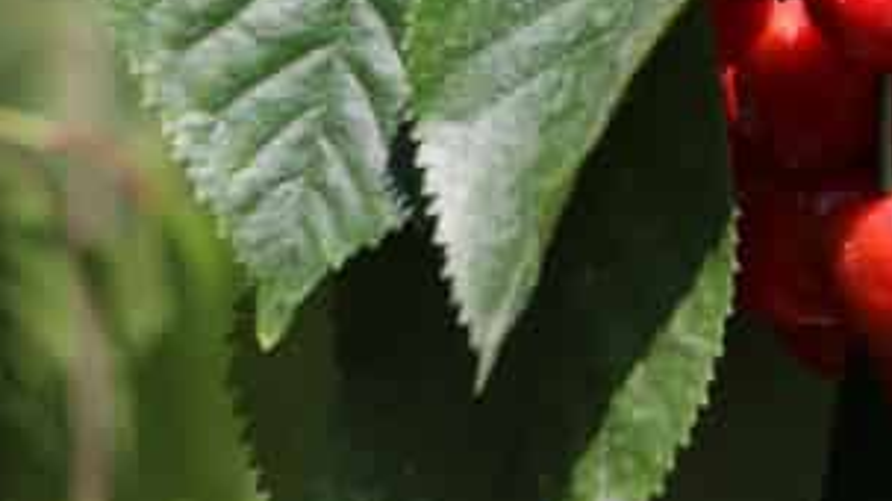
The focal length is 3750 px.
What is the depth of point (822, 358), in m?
0.480
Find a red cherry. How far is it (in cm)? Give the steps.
Location: (808, 92)
Opposite edges: (766, 10), (846, 166)
Size in the image = sqrt((846 - 766)**2 + (166 - 10)**2) = 175 px
Actual size ~ 2.2 cm
Distance = focal length * actual size / size in the image = 3750 * 2.2 / 175 = 47.1 cm
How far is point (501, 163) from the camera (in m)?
0.408
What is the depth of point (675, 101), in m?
0.433
